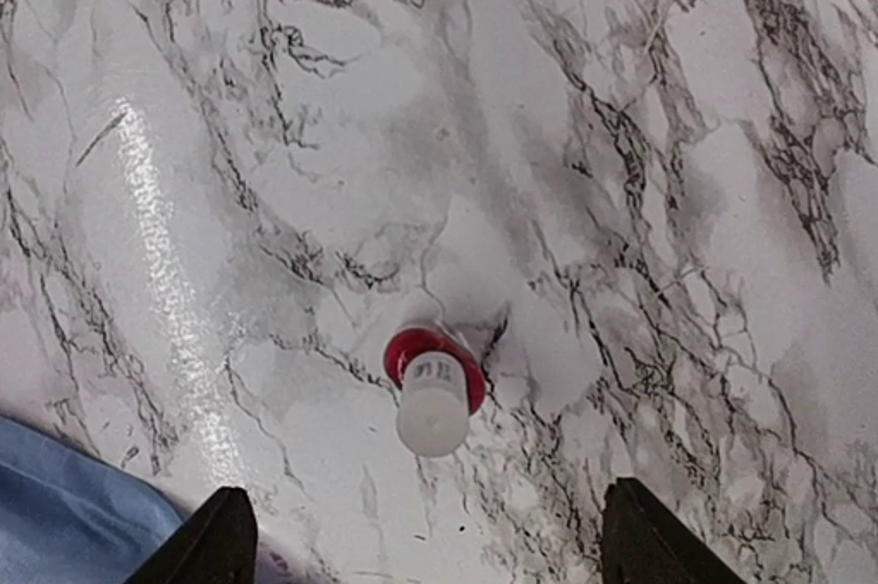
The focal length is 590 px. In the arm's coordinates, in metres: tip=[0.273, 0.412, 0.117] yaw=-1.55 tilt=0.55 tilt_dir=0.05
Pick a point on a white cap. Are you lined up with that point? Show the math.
White cap: pixel (433, 413)
Spot straight below the gripper: (430, 400)
Error right in the image ≈ 0.001 m
Error up in the image ≈ 0.016 m (as if seen from straight overhead; perspective puts the point's pixel below the landing spot)
Image right, in the arm's axes = (cos(yaw), sin(yaw)) = (cos(-1.55), sin(-1.55)) = (0.021, -1.000)
Image up, in the arm's axes = (-sin(yaw), cos(yaw)) = (1.000, 0.021)
Move = error right × image right + error up × image up = 0.001 × (0.021, -1.000) + 0.016 × (1.000, 0.021) = (0.016, -0.001) m
Target = tip + move = (0.273, 0.412) + (0.016, -0.001) = (0.289, 0.411) m
Length of the move = √(0.016² + (-0.001)²) = 0.016 m
Lined up (within 0.02 m)? 0.016 < 0.02, so yes
